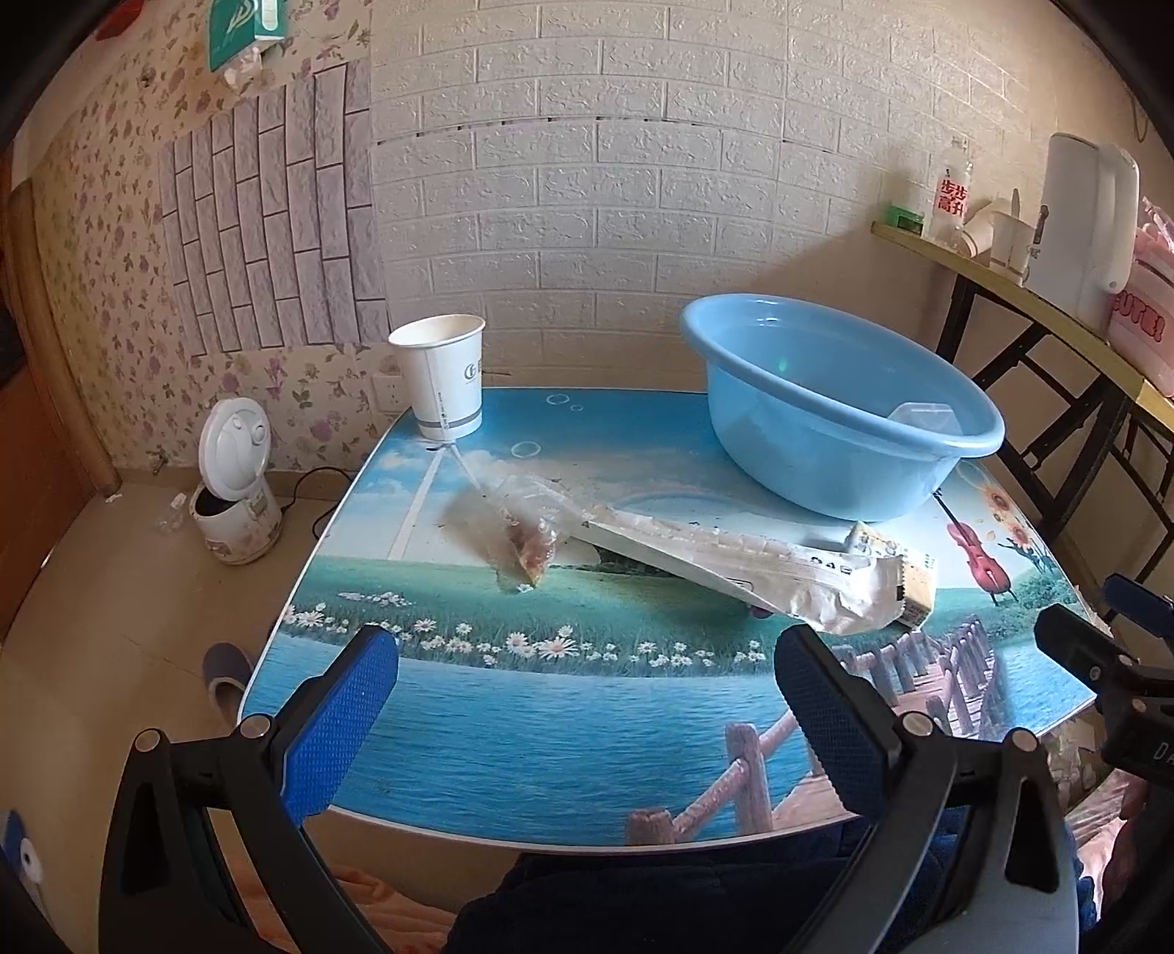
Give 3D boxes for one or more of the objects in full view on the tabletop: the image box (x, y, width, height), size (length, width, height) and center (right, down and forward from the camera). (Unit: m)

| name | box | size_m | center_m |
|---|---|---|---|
| white plastic package | [571, 507, 333, 129] | [0.165, 0.041, 0.039] | [0.073, 0.047, 0.208] |

